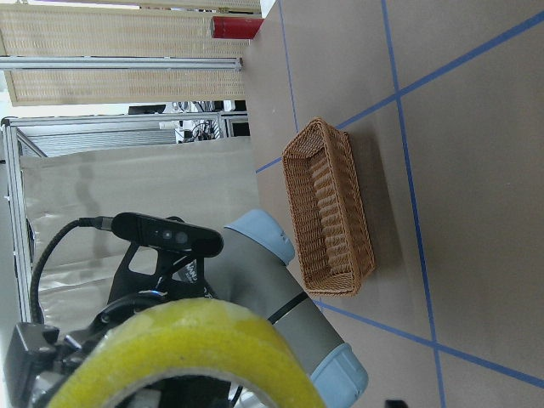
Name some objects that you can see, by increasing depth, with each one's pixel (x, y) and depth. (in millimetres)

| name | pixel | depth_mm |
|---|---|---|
| brown wicker basket | [335, 252] | 855 |
| red can | [221, 27] | 1201 |

